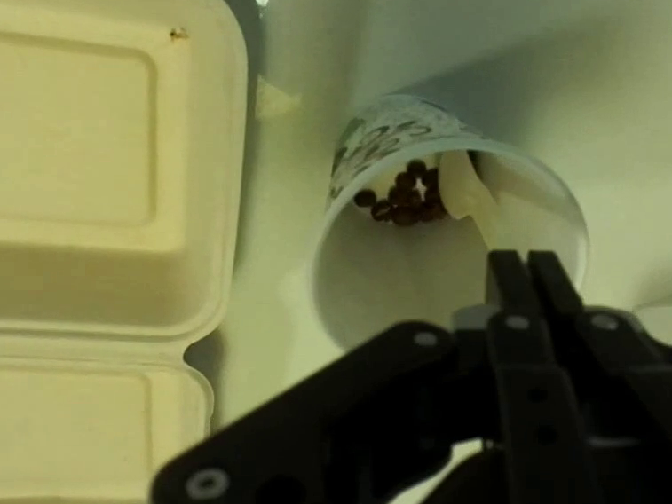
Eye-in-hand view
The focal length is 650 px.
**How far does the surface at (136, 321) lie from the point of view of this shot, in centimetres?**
around 28.6 cm

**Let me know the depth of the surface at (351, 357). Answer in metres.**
around 0.115 m

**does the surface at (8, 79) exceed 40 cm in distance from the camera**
no

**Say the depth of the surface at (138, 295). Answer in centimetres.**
around 29.8 cm

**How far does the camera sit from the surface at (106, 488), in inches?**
around 14.9 in

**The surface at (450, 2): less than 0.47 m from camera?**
yes

